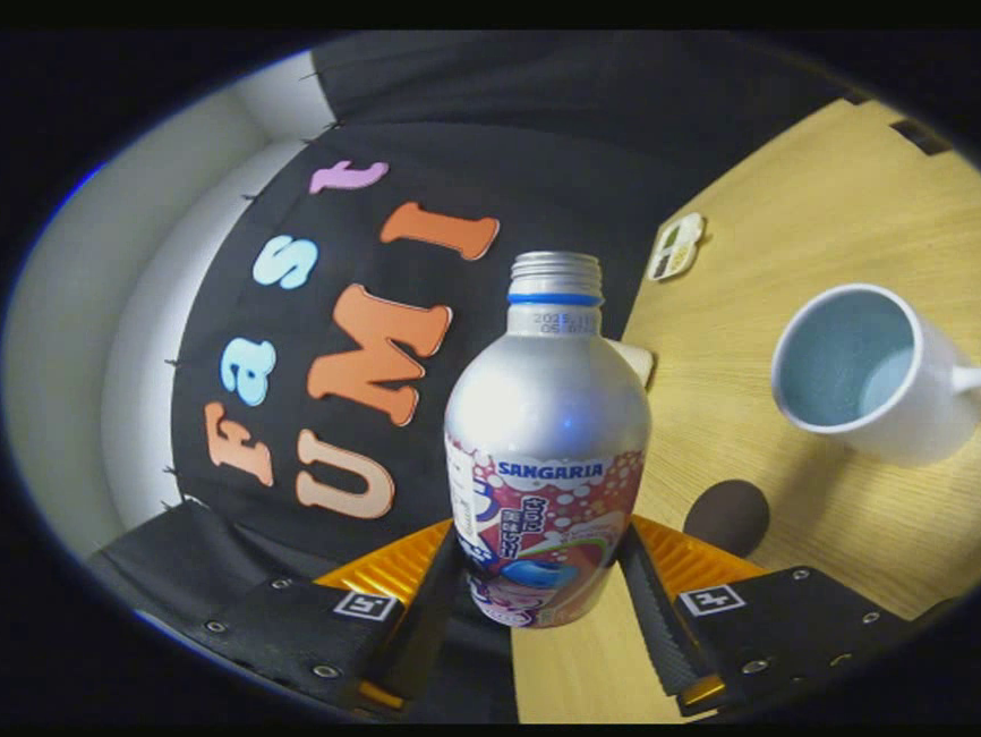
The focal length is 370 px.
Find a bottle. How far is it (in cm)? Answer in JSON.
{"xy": [545, 446], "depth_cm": 8.9}
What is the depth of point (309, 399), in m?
0.87
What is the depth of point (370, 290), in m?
0.81
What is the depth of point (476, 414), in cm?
9.6
